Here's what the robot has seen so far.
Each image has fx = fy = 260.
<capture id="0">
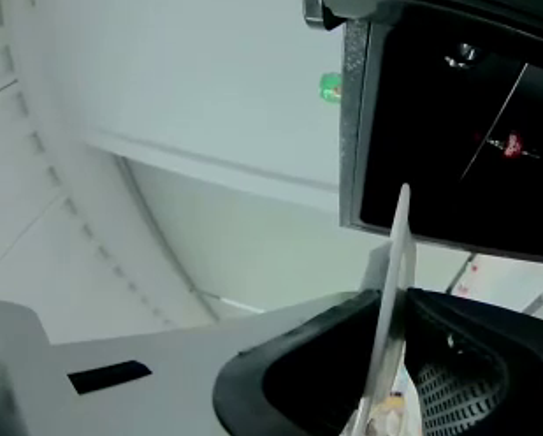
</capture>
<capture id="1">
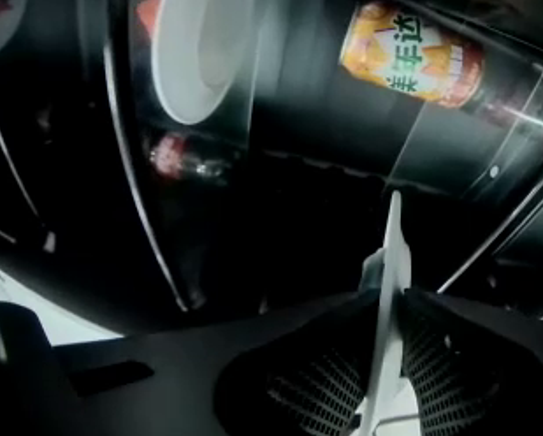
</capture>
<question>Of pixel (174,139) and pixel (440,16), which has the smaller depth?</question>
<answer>pixel (440,16)</answer>
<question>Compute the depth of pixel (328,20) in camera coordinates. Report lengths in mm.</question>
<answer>around 257 mm</answer>
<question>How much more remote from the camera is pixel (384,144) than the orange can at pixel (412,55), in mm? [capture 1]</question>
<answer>around 211 mm</answer>
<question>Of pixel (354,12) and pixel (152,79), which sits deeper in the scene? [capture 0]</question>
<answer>pixel (152,79)</answer>
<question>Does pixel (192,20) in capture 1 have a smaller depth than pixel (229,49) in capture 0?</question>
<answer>yes</answer>
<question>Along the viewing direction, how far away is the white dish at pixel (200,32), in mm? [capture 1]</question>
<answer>around 156 mm</answer>
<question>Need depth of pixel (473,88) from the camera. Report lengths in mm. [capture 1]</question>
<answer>around 138 mm</answer>
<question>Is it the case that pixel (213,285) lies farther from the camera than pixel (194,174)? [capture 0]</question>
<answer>yes</answer>
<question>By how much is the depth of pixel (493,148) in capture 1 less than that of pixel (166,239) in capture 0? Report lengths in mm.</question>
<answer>1964 mm</answer>
